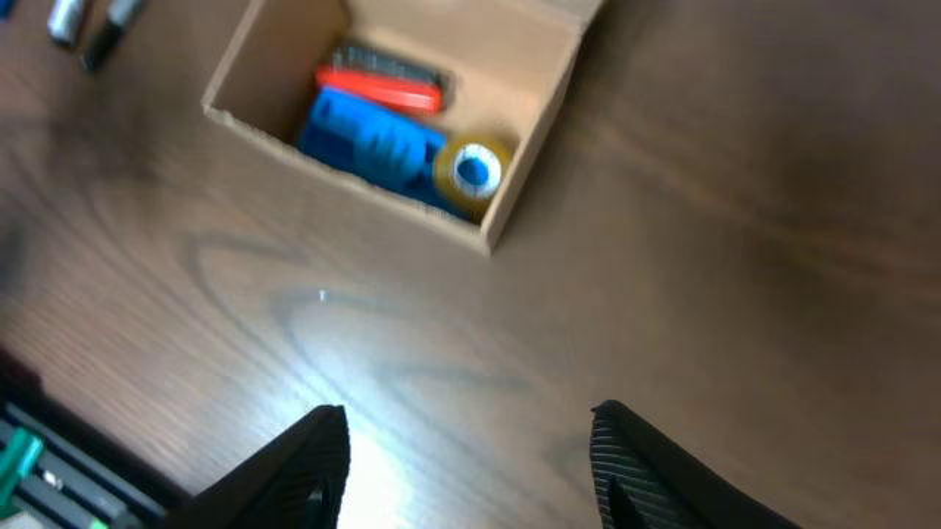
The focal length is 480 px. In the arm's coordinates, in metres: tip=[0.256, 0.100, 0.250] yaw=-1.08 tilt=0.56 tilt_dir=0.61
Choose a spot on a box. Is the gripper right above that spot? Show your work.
Box: at (502, 43)
Spot straight below the gripper: (493, 353)
Error right in the picture: about 0.007 m
Error up in the picture: about 0.208 m
Picture right, in the arm's axes = (cos(yaw), sin(yaw)) = (cos(-1.08), sin(-1.08)) = (0.471, -0.882)
Picture up, in the arm's axes = (-sin(yaw), cos(yaw)) = (0.882, 0.471)
Move = error right * picture right + error up * picture up = 0.007 * (0.471, -0.882) + 0.208 * (0.882, 0.471) = (0.187, 0.092) m
Target = tip + move = (0.256, 0.100) + (0.187, 0.092) = (0.443, 0.192) m
Distance to move = sqrt(0.187^2 + 0.092^2) = 0.208 m
Lined up (within 0.02 m)? 0.208 >= 0.02, so no
